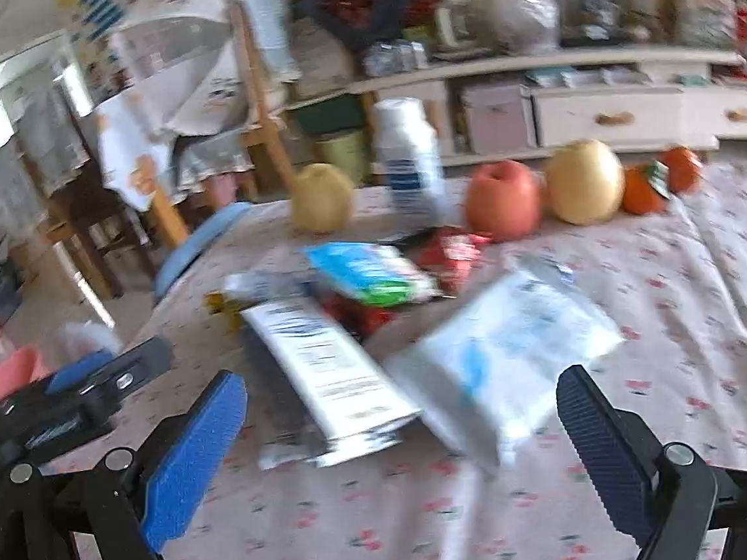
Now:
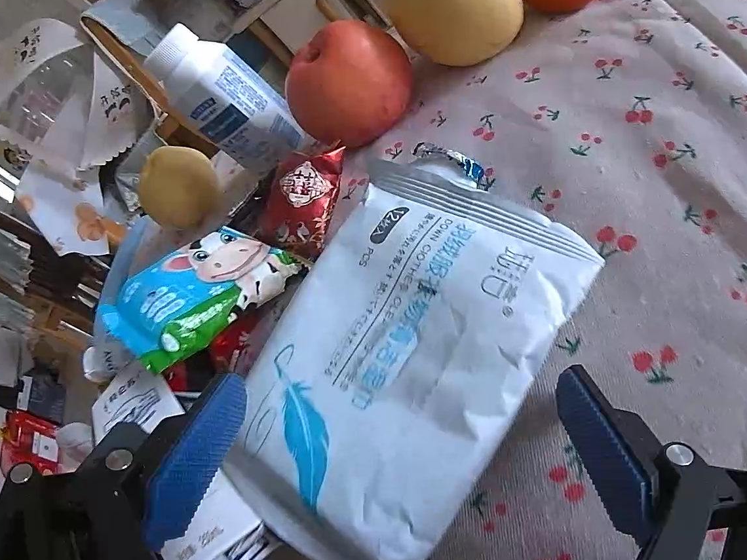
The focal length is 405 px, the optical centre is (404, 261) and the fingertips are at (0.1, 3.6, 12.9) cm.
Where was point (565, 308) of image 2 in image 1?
[603, 349]
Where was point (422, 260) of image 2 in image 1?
[545, 306]
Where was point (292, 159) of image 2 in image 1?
[448, 228]
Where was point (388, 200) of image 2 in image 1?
[529, 275]
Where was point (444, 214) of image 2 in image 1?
[557, 292]
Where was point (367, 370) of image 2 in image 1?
[512, 343]
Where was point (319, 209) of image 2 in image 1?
[464, 265]
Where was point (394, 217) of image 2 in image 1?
[532, 283]
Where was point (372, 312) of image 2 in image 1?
[518, 319]
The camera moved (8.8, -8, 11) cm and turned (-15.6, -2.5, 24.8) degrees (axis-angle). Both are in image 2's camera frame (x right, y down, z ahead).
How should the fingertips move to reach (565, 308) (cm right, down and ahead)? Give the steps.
Match in image 1: (603, 349)
Lens distortion: large, but it has little effect on this depth
Corrected for the turn = (603, 349) rotated by (15.6, 2.5, -24.8) degrees = (622, 144)
Shift in y = 144 - 308 = -164 px
Pixels from centre = 144 - 261 = -117 px
Depth = (focal length * move down - pixels from centre * move ahead) / shift = (405 * (-8) - (-117) * 11) / (-164) = (-3240 - (-1287)) / (-164) = -1953 / (-164) = 11.9 cm
Right of the camera ≈ 5.0 cm
Down from the camera ≈ 1.4 cm
From the fingertips = (right, down, depth) - fingertips = (5.0, 1.4, 11.9) - (0.1, 3.6, 12.9) = (4.9, -2.2, -1.0) cm
Is that point where the fingertips would close? no
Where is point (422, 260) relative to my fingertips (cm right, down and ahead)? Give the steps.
Match in image 1: (545, 306)
Lens distortion: small
Corrected for the turn = (545, 306) rotated by (15.6, 2.5, -24.8) degrees = (551, 128)
Shift in y = 128 - 260 = -132 px
Pixels from centre = 128 - 261 = -133 px
Depth = (focal length * move down - pixels from centre * move ahead) / shift = (405 * (-8) - (-133) * 11) / (-132) = (-3240 - (-1463)) / (-132) = -1777 / (-132) = 13.5 cm
Right of the camera = (x - centre x) * depth / focal length = (422 - 404) * 13.5 / 405 = 0.6 cm
Down from the camera = (y - centre y) * depth / focal length = (260 - 261) * 13.5 / 405 = 0.0 cm
From the fingertips = (right, down, depth) - fingertips = (0.6, 0.0, 13.5) - (0.1, 3.6, 12.9) = (0.5, -3.6, 0.6) cm
Is that point where the fingertips would close? no
